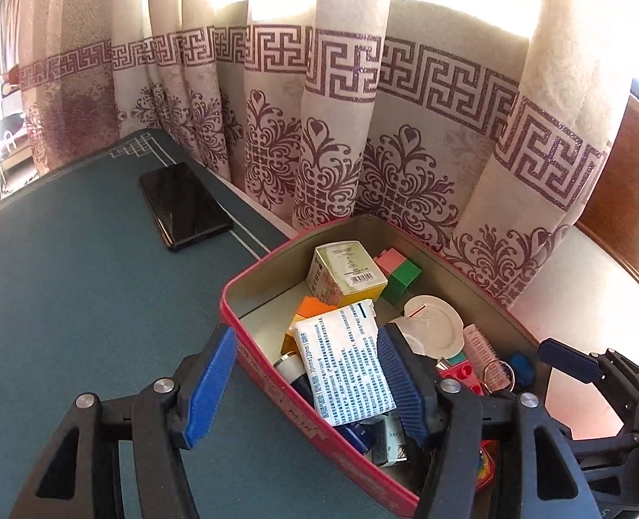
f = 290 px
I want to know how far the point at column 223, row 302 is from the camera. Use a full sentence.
Relative to the camera, the point at column 223, row 302 sits at a depth of 171 mm.
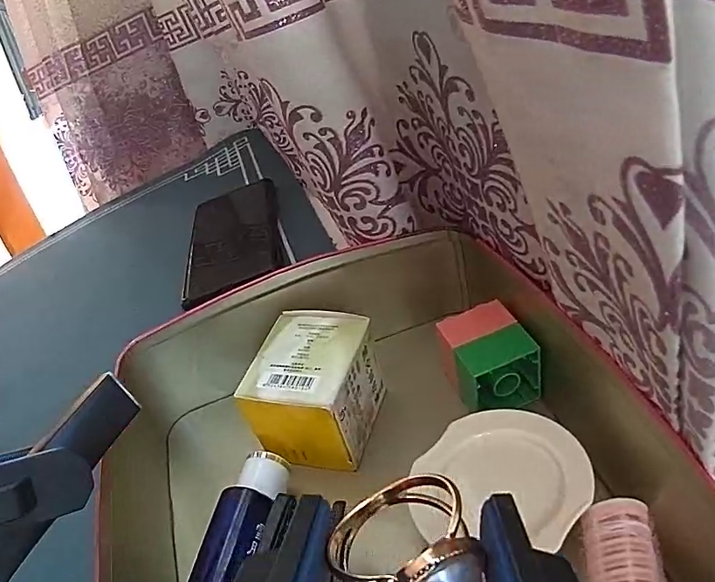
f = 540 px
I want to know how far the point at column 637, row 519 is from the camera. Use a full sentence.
Relative to the camera, the point at column 637, row 519 sits at a depth of 146 mm.
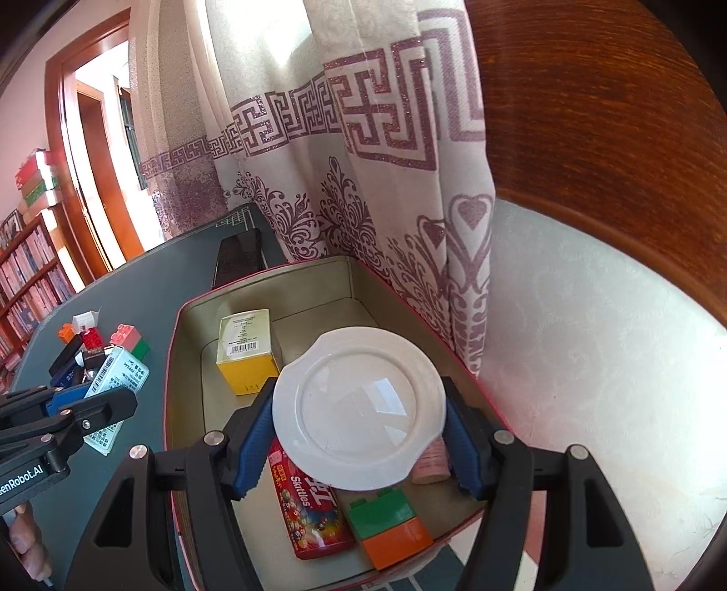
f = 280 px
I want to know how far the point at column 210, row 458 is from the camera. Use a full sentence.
Relative to the camera, the point at column 210, row 458 sits at a depth of 64 mm.
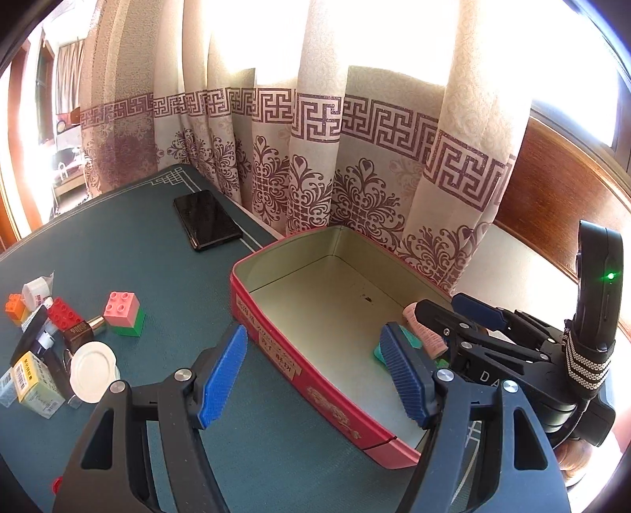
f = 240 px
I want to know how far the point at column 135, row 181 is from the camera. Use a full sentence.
Relative to the camera, the point at column 135, row 181 sits at a depth of 448 mm.
